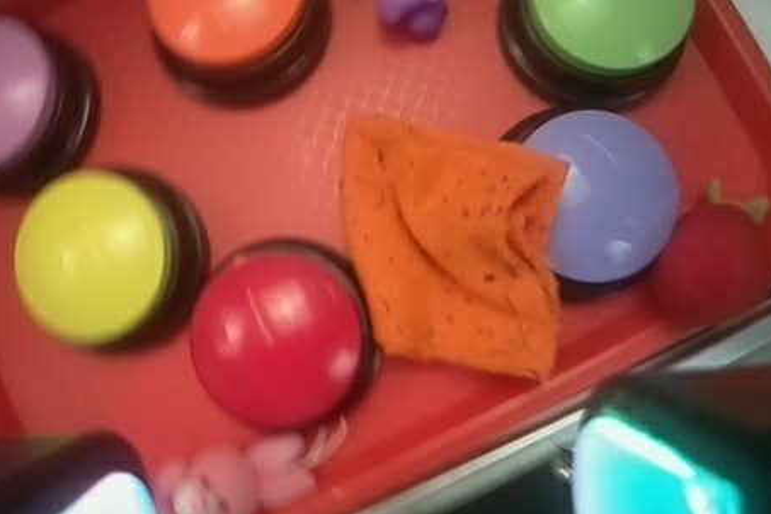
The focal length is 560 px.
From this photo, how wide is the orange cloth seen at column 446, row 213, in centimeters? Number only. 8.4
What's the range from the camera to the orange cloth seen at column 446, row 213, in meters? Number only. 0.229
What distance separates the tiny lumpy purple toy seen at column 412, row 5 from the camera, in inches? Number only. 9.7
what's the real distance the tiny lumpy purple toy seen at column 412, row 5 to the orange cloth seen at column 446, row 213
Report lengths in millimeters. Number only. 97
